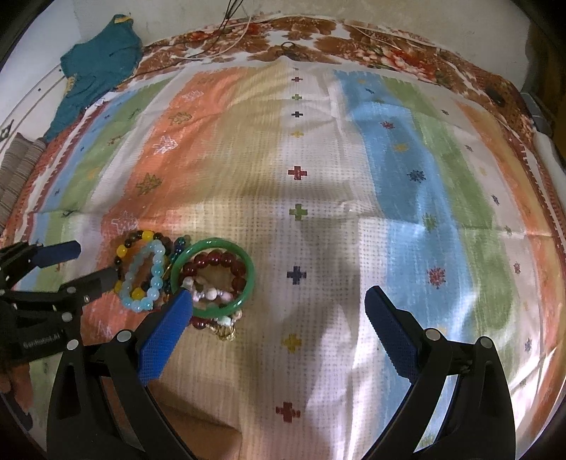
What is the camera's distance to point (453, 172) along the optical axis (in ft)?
0.769

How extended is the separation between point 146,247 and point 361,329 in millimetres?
214

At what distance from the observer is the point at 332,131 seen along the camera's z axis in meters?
0.257

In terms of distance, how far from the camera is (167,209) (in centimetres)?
20.2

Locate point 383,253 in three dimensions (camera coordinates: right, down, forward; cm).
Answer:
(9.1, 2.0, 17.9)

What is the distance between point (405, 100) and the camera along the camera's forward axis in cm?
31.6

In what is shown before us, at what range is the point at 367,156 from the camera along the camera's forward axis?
0.236 meters

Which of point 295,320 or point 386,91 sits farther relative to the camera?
point 386,91

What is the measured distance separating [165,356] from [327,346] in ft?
0.387

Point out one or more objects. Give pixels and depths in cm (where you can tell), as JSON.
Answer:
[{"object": "green bangle", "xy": [212, 276]}, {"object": "small gold-coloured charm", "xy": [222, 331], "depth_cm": 16.1}]

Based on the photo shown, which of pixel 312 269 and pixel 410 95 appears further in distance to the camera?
pixel 410 95

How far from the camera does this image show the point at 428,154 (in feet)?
0.787

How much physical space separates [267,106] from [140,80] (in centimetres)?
49.7

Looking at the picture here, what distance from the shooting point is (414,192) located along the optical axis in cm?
20.6

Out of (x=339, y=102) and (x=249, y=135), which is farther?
(x=339, y=102)

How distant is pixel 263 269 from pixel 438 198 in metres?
0.211

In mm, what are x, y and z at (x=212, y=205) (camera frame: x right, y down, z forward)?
(-66, -25, 198)

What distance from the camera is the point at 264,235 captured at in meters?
0.194
